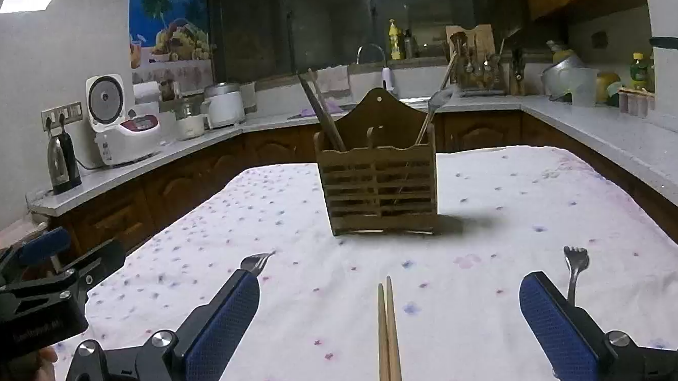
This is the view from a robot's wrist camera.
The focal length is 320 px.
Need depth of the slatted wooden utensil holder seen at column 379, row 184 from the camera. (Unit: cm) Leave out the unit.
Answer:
38
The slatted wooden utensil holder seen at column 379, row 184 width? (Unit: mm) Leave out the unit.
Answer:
146
